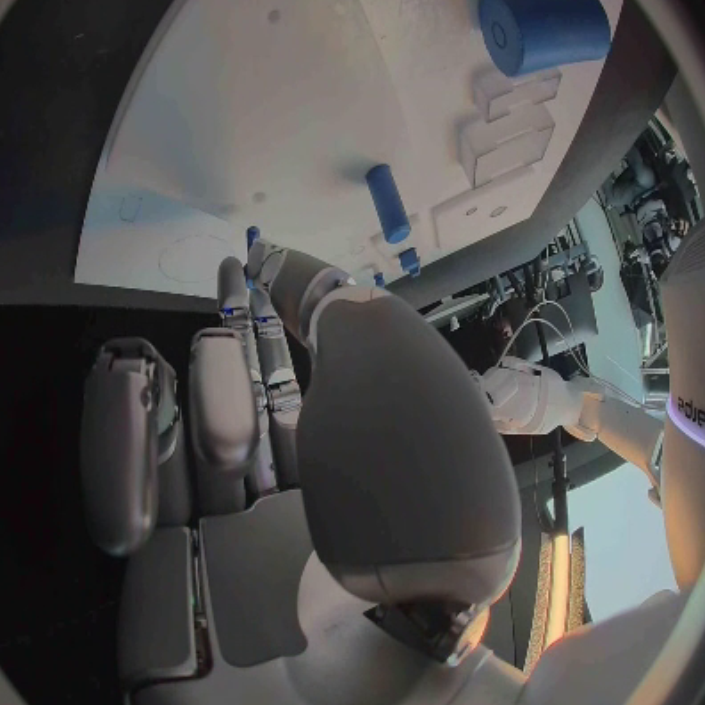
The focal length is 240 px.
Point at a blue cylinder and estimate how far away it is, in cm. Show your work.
Location: (385, 194)
Edges: (376, 167), (400, 240)
Size in pixels = sqrt((400 - 376)^2 + (240 - 167)^2) = 77 px
Real size ≈ 4.1 cm
Distance = focal length * real size / size in pixels = 240 * 4.1 / 77 = 12.8 cm
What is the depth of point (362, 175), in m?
0.144
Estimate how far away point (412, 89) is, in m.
0.091
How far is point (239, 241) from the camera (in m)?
0.171
